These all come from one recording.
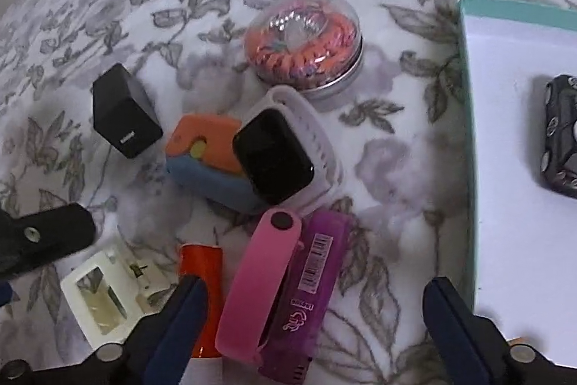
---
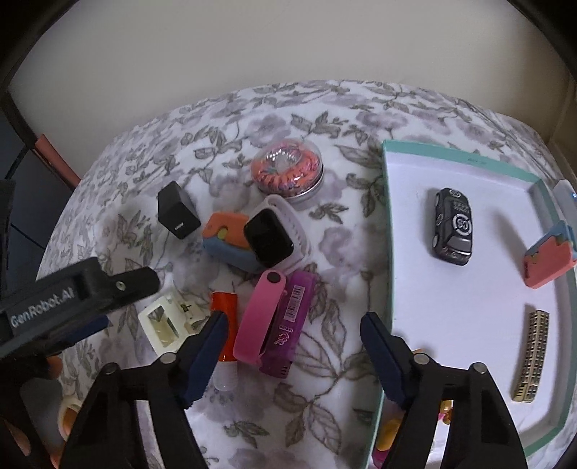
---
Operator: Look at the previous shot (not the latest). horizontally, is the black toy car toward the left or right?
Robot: Right.
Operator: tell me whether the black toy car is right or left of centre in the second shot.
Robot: Right.
